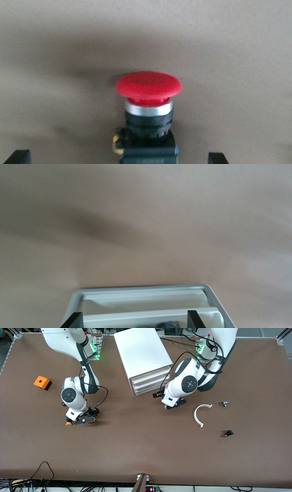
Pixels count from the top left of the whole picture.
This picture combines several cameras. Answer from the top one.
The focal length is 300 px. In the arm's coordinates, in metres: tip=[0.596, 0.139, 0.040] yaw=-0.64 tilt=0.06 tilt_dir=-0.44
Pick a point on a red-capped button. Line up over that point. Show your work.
Red-capped button: pixel (149, 87)
Spot straight below the gripper: (122, 147)
Error right in the image ≈ 0.017 m
Error up in the image ≈ 0.036 m
Image right, in the arm's axes = (cos(yaw), sin(yaw)) = (cos(-0.64), sin(-0.64)) = (0.802, -0.597)
Image up, in the arm's axes = (-sin(yaw), cos(yaw)) = (0.597, 0.802)
Move = error right × image right + error up × image up = 0.017 × (0.802, -0.597) + 0.036 × (0.597, 0.802) = (0.035, 0.019) m
Goal = tip + move = (0.596, 0.139) + (0.035, 0.019) = (0.631, 0.158) m
Length of the move = √(0.035² + 0.019²) = 0.040 m
Lined up before moving (within 0.02 m)? 0.040 ≥ 0.02, so no
